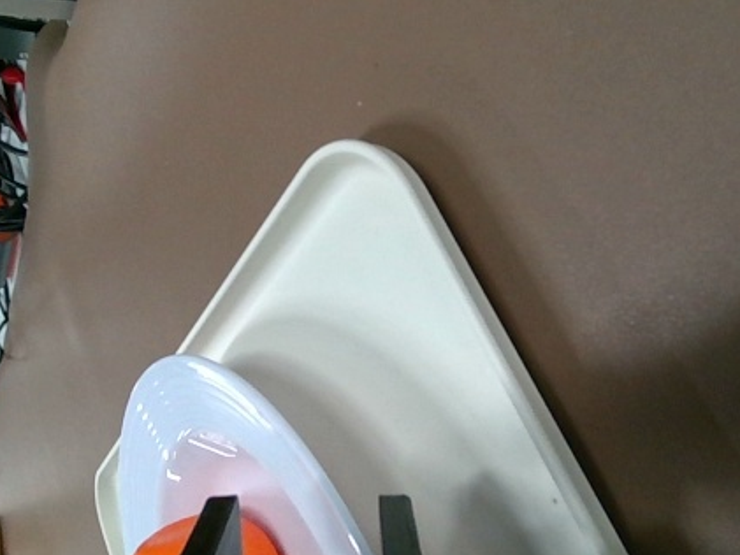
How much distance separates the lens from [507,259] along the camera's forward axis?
0.569ft

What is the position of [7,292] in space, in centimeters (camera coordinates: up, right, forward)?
(-1.5, -36.1, 66.5)

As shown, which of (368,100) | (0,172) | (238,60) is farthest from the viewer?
(0,172)

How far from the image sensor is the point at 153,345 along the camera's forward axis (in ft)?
1.205

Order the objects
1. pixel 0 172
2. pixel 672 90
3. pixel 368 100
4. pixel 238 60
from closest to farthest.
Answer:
1. pixel 672 90
2. pixel 368 100
3. pixel 238 60
4. pixel 0 172

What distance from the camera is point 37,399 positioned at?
0.601 m

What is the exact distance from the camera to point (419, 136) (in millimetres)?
191

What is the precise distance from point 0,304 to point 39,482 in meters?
0.189

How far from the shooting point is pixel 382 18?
19.6cm

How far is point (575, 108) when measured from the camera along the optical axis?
15.3cm

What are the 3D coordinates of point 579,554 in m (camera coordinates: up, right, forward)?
(-0.066, 0.050, 0.162)

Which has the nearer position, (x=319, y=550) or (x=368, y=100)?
(x=368, y=100)

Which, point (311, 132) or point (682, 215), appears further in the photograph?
point (311, 132)

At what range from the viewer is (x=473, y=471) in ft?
0.610

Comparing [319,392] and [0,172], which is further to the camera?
[0,172]

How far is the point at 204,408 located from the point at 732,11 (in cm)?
19.4

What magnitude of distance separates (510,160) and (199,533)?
0.365 ft

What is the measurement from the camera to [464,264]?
175 millimetres

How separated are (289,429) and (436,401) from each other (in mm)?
43

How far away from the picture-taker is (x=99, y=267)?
0.419 meters

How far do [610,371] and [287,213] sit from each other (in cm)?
11.6

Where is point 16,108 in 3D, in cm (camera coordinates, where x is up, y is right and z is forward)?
(13.6, -28.2, 53.4)

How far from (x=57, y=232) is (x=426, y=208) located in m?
0.386
